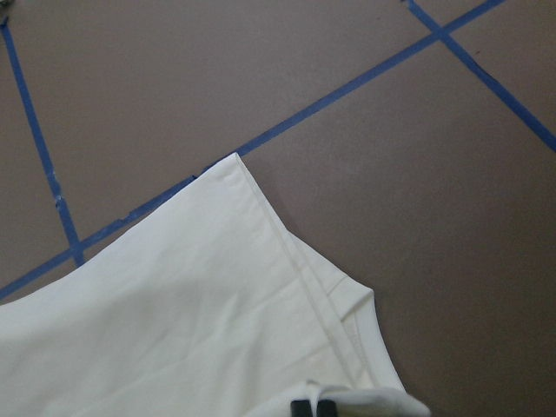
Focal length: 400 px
Please tell me the depth of the spot at pixel <312, 34> as seen from the camera. (Unit: inches) Leave out the unit.
Answer:
16.1
From this vantage point, how far off is the spot at pixel <56, 241> in inches? Leave out the unit.
Answer:
14.8
The spot at pixel <373, 134> is how far from the camera in inches? Leave out the unit.
Answer:
13.9
Quick one: the spot at pixel <408, 348> nearer the lens than the spot at pixel <466, 52>? Answer yes or no.
Answer:
Yes
Can you see whether the spot at pixel <499, 27> or the spot at pixel <520, 261> is farther from the camera?
Answer:
spot at pixel <499, 27>
What's the 3D distance the spot at pixel <56, 241> to the spot at pixel <499, 27> in inches? Leave out the unit.
Answer:
17.9
